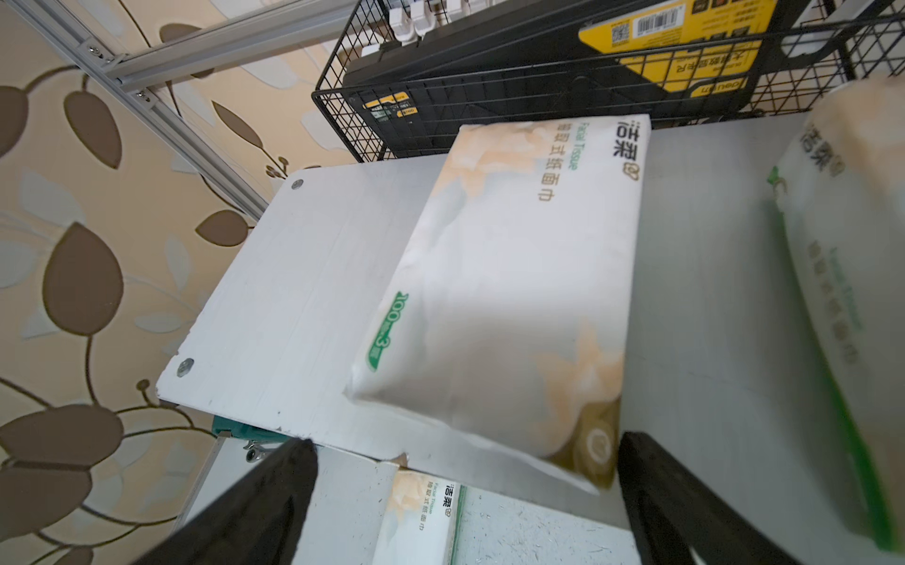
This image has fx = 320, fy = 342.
(1) How far forward must the end effector still travel before its fingertips come level with the white shelf board @ (727,395)?
Solution: 30 millimeters
(2) How long is a straight line from the fingertips to the white pack @ (495,342)?
Solution: 34 millimeters
(3) How far must the arm move sideways so the gripper is aligned with the white shelf board @ (727,395)?
Solution: right: 106 millimeters
